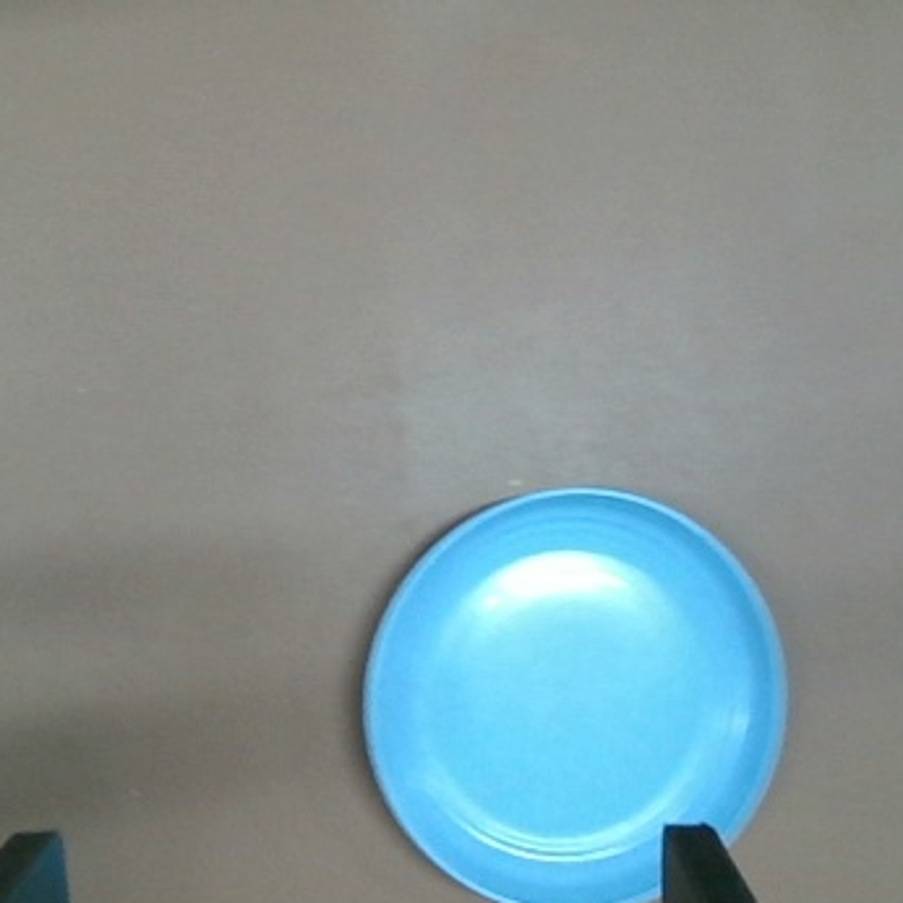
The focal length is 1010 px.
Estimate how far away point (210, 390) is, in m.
0.474
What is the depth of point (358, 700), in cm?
48.0
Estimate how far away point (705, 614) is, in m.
0.489
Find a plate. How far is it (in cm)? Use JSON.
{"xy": [578, 700], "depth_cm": 48.4}
